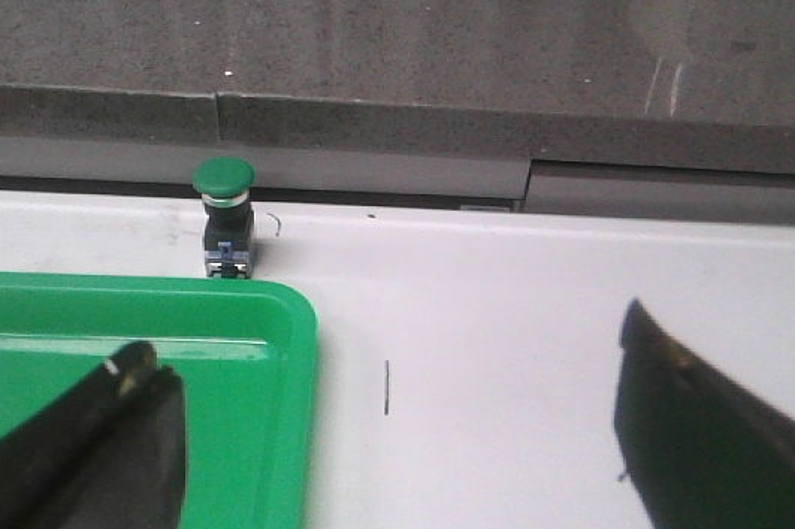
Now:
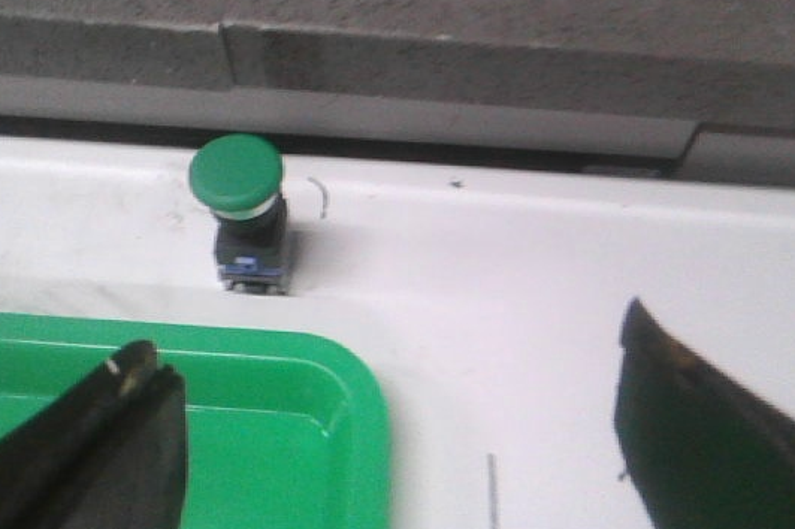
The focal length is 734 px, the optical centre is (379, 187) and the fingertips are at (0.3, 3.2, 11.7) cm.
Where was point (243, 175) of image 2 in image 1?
[227, 177]
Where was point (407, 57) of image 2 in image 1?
[335, 115]
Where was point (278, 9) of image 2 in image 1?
[253, 86]
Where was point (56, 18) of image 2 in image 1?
[108, 91]
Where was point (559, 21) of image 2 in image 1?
[432, 93]
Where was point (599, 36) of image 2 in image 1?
[455, 100]
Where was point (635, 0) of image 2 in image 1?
[478, 83]
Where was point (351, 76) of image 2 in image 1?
[299, 131]
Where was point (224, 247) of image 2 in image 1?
[210, 233]
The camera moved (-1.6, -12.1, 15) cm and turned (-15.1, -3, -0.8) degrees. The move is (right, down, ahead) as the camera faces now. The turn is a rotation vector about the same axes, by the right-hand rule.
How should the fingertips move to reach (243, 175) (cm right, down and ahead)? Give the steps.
Match in image 1: (227, 177)
Lens distortion: small
Without the rotation = (227, 177) rotated by (15.1, 3, 0.8) degrees = (263, -23)
Parallax in y = -23 - 175 = -198 px
Pixels from centre = -23 - 187 = -210 px
Depth = (focal length * move down - pixels from centre * move ahead) / parallax = (734 * (-12.1) - (-210) * 15) / (-198) = (-8881.4 - (-3150)) / (-198) = -5731.4 / (-198) = 28.9 cm
Right of the camera = (x - centre x) * depth / focal length = (243 - 379) * 28.9 / 734 = -5.4 cm
Down from the camera = (y - centre y) * depth / focal length = (175 - 187) * 28.9 / 734 = -0.5 cm
Offset = (right, down, depth) - fingertips = (-5.4, -0.5, 28.9) - (0.3, 3.2, 11.7) = (-5.7, -3.7, 17.2) cm
Would closing now pinch that exact spot? no
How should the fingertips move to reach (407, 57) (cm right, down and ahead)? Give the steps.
Match in image 1: (335, 115)
Lens distortion: small
Without the rotation = (335, 115) rotated by (15.1, 3, 0.8) degrees = (375, -90)
Parallax in y = -90 - 57 = -147 px
Pixels from centre = -90 - 187 = -277 px
Depth = (focal length * move down - pixels from centre * move ahead) / parallax = (734 * (-12.1) - (-277) * 15) / (-147) = (-8881.4 - (-4155)) / (-147) = -4726.4 / (-147) = 32.2 cm
Right of the camera = (x - centre x) * depth / focal length = (407 - 379) * 32.2 / 734 = 1.2 cm
Down from the camera = (y - centre y) * depth / focal length = (57 - 187) * 32.2 / 734 = -5.7 cm
Offset = (right, down, depth) - fingertips = (1.2, -5.7, 32.2) - (0.3, 3.2, 11.7) = (0.9, -8.9, 20.5) cm
Would closing now pinch that exact spot? no
